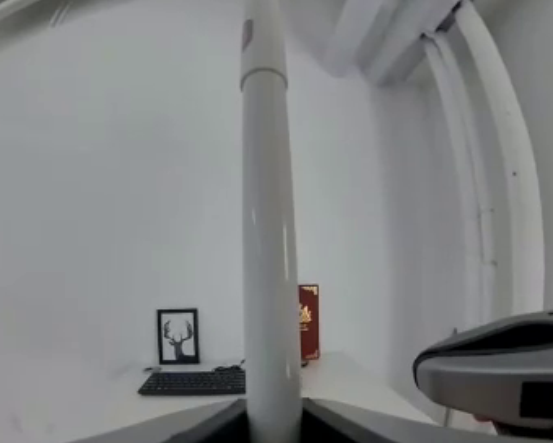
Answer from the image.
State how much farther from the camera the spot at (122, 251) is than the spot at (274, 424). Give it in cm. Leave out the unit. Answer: 75.1
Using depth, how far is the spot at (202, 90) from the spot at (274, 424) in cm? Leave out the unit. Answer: 116.4
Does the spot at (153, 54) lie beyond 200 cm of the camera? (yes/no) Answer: No.
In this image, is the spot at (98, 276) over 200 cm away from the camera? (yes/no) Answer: No.
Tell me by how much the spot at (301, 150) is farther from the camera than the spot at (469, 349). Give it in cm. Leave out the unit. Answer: 87.7
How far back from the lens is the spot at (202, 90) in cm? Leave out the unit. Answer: 99.5
